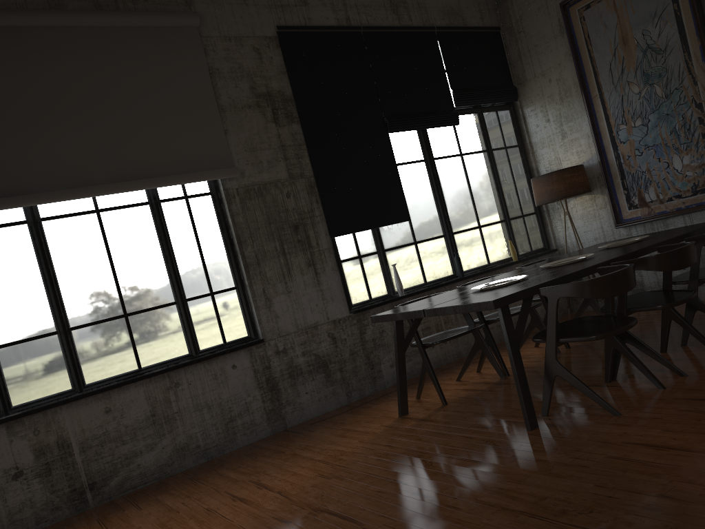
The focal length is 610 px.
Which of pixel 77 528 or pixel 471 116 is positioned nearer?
pixel 77 528

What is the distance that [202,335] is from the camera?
6.26m

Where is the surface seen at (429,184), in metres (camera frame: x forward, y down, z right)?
(8.13, -1.33, 1.02)

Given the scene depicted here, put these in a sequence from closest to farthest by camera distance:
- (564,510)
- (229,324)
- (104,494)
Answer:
(564,510)
(104,494)
(229,324)

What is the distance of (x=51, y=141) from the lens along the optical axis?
18.3 feet

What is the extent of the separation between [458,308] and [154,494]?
3.11m

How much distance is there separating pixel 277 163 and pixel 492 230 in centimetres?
342

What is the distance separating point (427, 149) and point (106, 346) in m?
4.74

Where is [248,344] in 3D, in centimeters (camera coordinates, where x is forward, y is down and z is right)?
(635, 63, -108)

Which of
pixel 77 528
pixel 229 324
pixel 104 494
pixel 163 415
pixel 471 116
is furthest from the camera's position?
pixel 471 116

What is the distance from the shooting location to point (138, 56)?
6076 mm

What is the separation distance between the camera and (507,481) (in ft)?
12.1

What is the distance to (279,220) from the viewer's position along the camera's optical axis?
6.76 meters

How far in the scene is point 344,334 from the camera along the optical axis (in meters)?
7.04

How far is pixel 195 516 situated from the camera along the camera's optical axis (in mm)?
4526

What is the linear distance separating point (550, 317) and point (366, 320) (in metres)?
3.00

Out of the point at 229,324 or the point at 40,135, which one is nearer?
the point at 40,135

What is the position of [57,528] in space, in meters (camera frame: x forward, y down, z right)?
(5.10, 2.04, -2.47)

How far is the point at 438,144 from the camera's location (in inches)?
326

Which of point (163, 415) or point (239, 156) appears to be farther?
point (239, 156)

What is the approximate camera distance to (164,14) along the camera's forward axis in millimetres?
6157

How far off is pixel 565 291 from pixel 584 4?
5.29m

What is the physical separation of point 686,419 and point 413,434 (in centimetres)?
207
